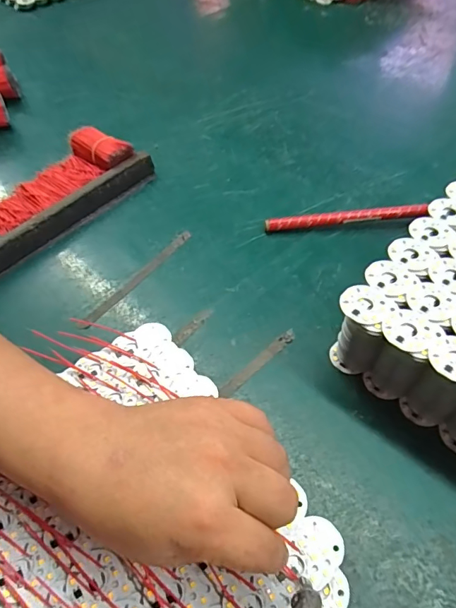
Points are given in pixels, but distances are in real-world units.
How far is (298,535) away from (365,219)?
0.295 meters

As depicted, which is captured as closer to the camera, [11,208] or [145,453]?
[145,453]

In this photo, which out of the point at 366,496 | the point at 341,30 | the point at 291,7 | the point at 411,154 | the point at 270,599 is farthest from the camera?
the point at 291,7

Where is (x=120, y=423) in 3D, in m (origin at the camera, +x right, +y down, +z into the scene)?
(-0.055, 0.061, 0.223)

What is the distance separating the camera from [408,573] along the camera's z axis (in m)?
0.246

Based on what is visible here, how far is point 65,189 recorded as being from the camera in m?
0.467

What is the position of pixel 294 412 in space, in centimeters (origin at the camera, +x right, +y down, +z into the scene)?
(4.7, 7.7, 31.0)

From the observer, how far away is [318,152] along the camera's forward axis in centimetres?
52.0

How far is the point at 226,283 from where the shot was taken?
15.34 inches

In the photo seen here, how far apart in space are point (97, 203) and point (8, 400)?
27.3 cm

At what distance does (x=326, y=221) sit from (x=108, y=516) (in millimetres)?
326

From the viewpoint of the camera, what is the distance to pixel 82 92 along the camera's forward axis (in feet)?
2.080

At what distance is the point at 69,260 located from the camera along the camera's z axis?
0.414m

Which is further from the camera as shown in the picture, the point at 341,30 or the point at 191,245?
the point at 341,30

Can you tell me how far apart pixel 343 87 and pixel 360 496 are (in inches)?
21.71

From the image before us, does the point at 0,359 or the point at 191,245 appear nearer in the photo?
the point at 0,359

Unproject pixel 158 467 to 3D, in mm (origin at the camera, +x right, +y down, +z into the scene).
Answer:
(-32, 75, 199)

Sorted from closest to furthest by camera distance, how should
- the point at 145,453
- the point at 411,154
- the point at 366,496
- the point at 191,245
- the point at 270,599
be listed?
1. the point at 145,453
2. the point at 270,599
3. the point at 366,496
4. the point at 191,245
5. the point at 411,154

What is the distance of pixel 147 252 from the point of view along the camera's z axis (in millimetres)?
419

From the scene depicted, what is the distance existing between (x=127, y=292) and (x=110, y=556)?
0.688ft

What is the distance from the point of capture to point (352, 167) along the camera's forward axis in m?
0.499

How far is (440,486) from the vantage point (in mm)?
277

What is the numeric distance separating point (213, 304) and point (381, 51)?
563mm
